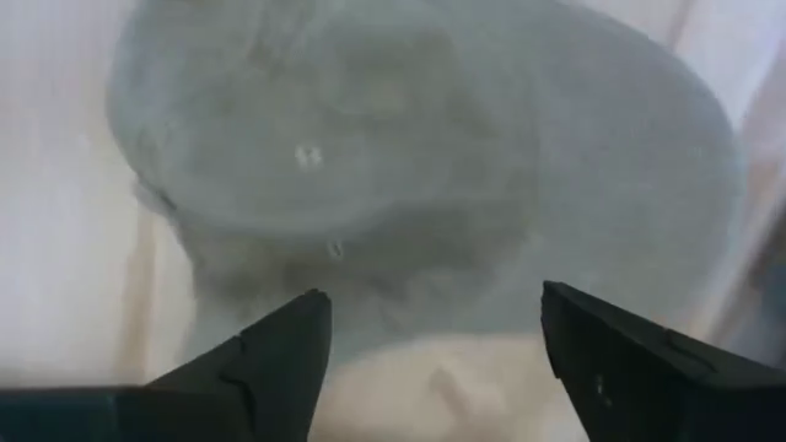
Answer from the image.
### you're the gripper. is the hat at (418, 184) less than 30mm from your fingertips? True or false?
False.

